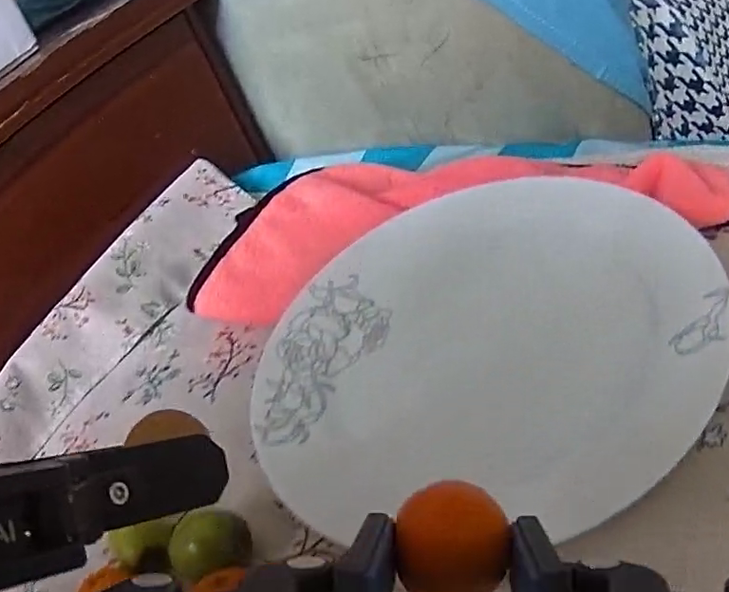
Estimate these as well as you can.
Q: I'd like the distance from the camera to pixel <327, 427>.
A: around 28.8 cm
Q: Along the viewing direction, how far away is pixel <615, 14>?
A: around 37.6 cm
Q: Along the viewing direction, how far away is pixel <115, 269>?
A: around 45.7 cm
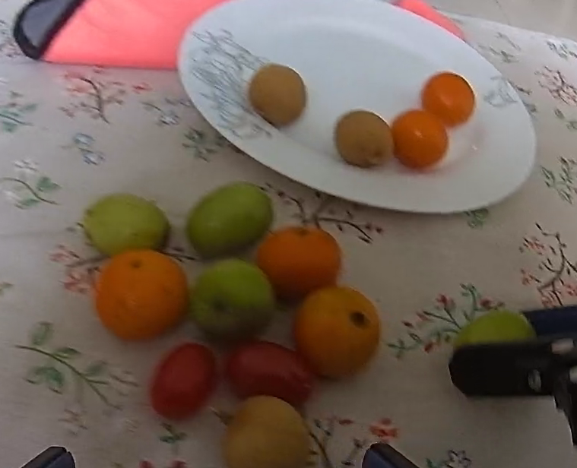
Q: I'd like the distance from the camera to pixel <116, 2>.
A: around 31.4 cm
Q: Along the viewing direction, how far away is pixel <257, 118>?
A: around 27.4 cm
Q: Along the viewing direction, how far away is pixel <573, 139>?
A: around 35.3 cm
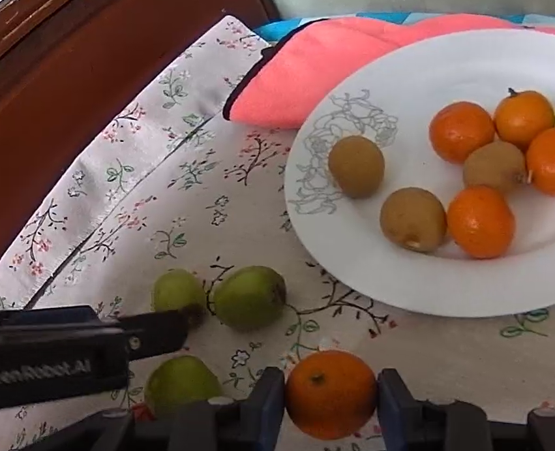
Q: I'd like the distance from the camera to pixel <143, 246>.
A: around 30.8 cm
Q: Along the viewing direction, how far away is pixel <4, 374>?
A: around 11.9 cm
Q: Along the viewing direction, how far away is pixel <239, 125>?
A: around 37.1 cm
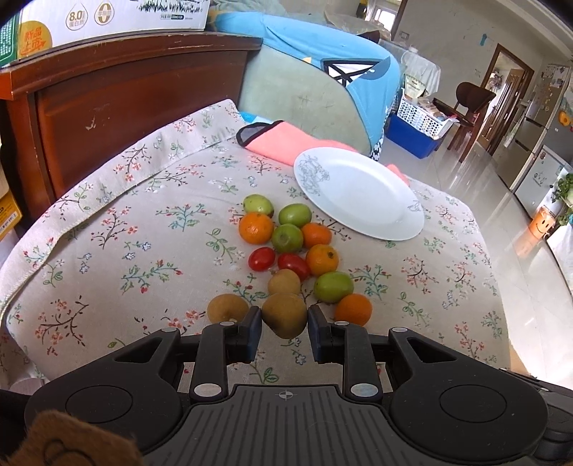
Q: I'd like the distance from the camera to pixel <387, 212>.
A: around 35.9 cm
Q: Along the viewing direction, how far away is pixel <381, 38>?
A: around 169.9 cm
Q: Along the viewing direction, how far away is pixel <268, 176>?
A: around 35.2 cm
